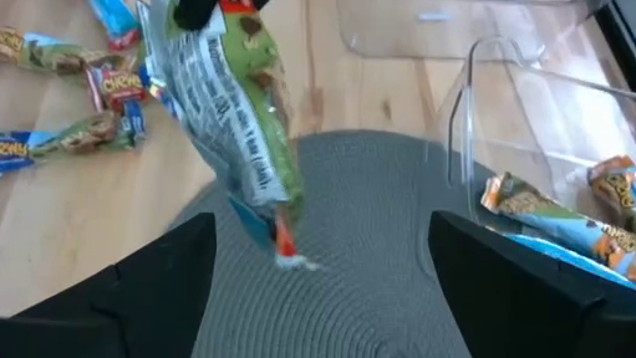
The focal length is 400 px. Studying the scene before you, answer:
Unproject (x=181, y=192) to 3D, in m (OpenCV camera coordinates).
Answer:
(-0.108, 0.010, 0.316)

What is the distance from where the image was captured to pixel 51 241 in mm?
283

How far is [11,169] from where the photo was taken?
0.979ft

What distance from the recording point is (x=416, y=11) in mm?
452

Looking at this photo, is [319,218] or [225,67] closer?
[225,67]

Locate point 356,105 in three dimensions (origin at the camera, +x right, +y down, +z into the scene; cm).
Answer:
(3.5, -6.9, 38.2)

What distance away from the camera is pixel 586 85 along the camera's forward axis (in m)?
0.44

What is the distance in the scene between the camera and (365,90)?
39.1 cm

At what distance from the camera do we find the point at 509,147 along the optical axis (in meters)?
0.39

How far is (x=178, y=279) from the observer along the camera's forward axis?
0.255ft

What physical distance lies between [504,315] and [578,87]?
45.2 centimetres

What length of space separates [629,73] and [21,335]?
57.3cm

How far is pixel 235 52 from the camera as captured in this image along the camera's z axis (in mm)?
124

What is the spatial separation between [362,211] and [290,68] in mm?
156

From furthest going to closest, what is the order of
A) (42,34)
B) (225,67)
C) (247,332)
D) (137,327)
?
(42,34) → (247,332) → (225,67) → (137,327)

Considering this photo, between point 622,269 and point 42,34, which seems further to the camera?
point 42,34

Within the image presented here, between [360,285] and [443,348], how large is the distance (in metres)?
0.07

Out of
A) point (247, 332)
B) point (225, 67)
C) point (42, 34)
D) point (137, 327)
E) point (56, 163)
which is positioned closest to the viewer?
point (137, 327)

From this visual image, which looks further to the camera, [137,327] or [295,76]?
[295,76]

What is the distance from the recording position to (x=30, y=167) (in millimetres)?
303

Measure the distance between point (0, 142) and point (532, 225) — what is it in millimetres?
413

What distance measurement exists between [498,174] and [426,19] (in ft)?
0.63

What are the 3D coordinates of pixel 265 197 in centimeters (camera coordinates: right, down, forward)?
(-1.4, 0.5, 11.0)
